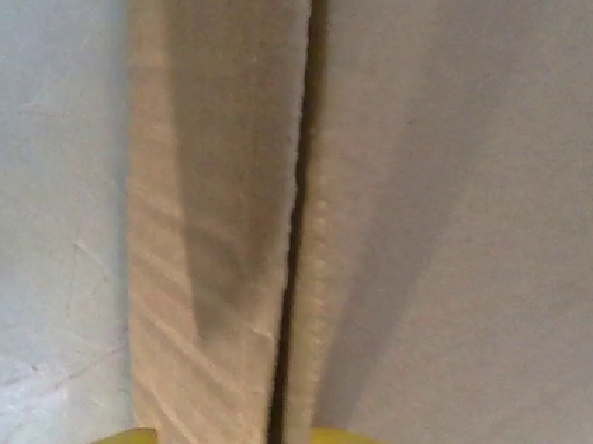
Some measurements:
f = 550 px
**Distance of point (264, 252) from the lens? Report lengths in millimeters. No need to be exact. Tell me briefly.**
Point (264, 252) sits about 100 mm away.

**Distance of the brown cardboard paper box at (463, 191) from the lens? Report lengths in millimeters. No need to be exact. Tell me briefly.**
It's about 187 mm away.

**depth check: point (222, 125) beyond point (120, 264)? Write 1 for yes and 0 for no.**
0

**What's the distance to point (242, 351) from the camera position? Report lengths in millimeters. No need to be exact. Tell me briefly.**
Estimated at 100 mm.

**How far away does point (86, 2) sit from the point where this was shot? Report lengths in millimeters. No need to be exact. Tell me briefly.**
Approximately 110 mm.

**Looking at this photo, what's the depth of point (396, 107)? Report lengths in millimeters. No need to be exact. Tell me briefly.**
Around 160 mm.

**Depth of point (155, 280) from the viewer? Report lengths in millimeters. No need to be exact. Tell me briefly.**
Approximately 115 mm.

